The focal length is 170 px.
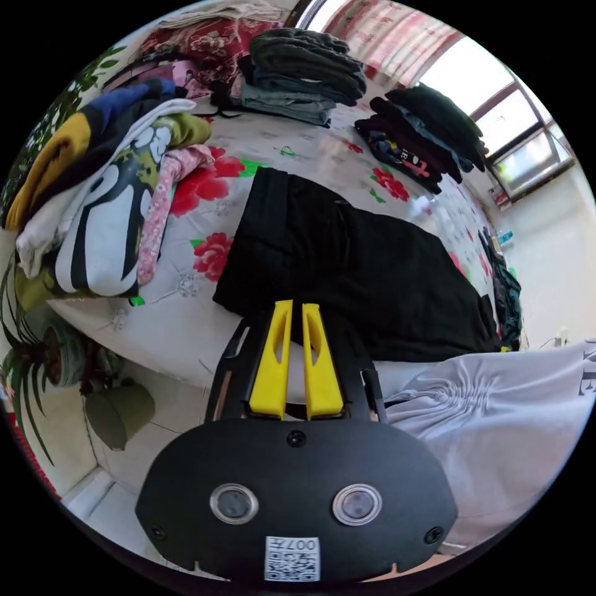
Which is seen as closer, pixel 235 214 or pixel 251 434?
pixel 251 434

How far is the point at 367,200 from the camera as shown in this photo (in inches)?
16.92

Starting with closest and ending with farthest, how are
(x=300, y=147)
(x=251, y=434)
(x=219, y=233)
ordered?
(x=251, y=434) → (x=219, y=233) → (x=300, y=147)

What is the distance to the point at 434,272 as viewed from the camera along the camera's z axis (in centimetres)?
39.5

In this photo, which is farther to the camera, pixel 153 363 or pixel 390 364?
pixel 390 364

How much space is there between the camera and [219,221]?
0.28m

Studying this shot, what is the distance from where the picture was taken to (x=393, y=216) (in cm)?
45.4

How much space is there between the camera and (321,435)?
0.05m

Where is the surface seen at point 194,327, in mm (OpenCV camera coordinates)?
(-159, 36, 233)

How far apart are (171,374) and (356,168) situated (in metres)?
0.73

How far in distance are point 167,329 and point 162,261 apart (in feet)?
0.38

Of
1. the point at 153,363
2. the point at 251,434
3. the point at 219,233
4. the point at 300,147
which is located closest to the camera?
the point at 251,434

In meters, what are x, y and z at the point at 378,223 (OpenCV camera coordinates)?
(0.187, -0.191, 0.370)

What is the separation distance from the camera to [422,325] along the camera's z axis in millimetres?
355

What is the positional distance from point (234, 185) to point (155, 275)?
0.24 metres

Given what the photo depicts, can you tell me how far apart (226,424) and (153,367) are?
275mm

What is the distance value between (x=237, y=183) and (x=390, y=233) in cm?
36.9

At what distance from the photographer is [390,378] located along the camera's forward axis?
318mm

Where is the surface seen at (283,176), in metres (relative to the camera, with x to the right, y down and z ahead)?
(-0.030, -0.228, 0.264)

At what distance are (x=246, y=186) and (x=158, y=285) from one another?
263 mm

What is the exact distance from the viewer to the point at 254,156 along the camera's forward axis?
34.2 centimetres

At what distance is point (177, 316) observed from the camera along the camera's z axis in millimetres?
227
